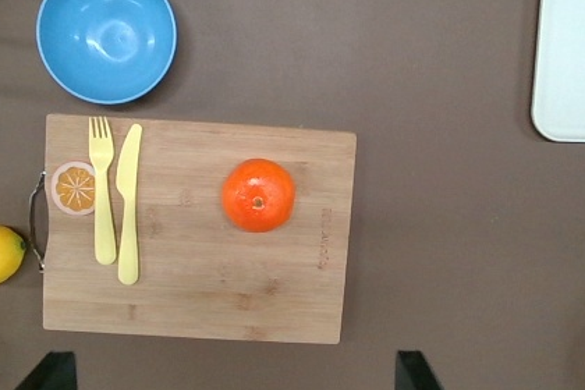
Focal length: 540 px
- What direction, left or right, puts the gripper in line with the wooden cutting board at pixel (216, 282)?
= left
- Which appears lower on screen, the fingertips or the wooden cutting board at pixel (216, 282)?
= the fingertips
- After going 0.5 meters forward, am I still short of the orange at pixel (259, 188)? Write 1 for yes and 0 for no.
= 0
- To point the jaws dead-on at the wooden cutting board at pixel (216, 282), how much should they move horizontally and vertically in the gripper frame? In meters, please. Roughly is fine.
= left: 0.05, down: 0.11
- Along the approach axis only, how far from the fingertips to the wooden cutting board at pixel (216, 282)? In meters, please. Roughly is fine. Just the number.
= 0.42
